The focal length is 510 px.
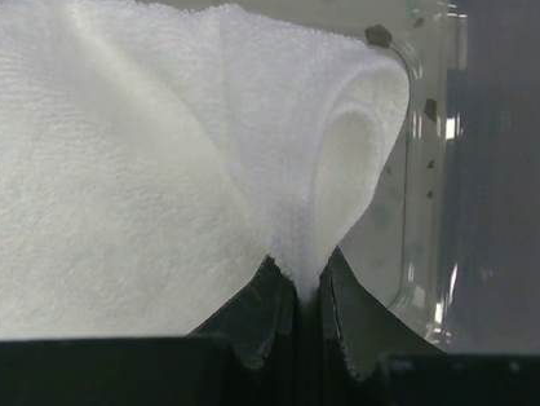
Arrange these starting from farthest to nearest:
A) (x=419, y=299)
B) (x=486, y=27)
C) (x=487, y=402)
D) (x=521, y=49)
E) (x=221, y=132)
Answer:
(x=419, y=299) → (x=486, y=27) → (x=521, y=49) → (x=221, y=132) → (x=487, y=402)

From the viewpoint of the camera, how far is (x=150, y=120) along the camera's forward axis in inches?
6.12

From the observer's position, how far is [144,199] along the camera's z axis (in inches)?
6.25

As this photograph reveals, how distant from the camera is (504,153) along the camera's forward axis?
295 millimetres

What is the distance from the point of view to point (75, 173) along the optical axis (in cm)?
15.8

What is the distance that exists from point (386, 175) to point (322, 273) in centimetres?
22.4

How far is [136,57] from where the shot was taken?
0.151 m

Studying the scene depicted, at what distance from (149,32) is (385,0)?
20.8cm

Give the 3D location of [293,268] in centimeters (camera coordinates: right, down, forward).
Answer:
(0.6, 1.5, 11.6)

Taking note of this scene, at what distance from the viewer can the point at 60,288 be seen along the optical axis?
16.0 cm

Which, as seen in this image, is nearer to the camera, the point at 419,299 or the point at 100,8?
the point at 100,8

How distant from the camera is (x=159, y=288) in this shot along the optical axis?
0.160m

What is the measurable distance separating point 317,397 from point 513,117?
0.248 metres

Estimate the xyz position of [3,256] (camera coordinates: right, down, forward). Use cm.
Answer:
(-7.9, 1.6, 15.7)

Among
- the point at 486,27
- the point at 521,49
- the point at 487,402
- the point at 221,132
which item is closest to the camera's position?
the point at 487,402

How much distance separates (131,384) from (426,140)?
32.2cm

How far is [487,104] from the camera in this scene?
0.998 feet

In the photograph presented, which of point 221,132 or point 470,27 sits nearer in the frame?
point 221,132

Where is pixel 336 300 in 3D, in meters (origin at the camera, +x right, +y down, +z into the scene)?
(0.013, 0.018, 0.096)

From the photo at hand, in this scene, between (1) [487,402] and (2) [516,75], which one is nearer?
(1) [487,402]

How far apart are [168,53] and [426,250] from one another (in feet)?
0.817

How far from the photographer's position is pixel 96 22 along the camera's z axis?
151 mm

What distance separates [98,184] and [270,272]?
7.1cm
